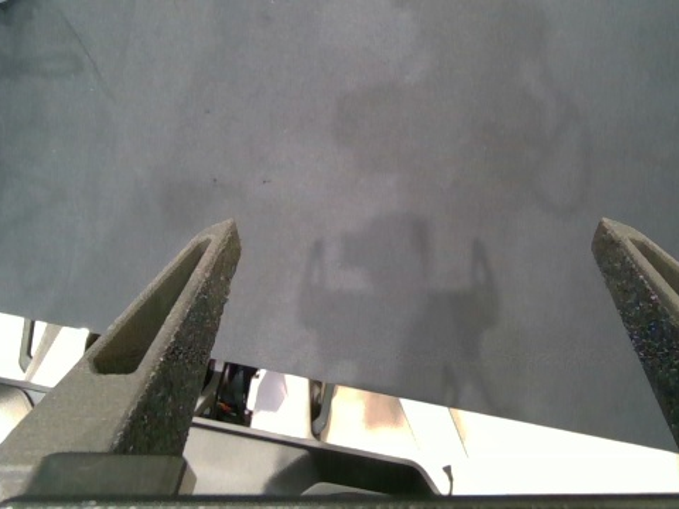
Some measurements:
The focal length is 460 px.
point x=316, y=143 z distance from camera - 30.2 cm
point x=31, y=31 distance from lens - 31.1 cm
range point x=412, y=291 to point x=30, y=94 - 28.3 cm
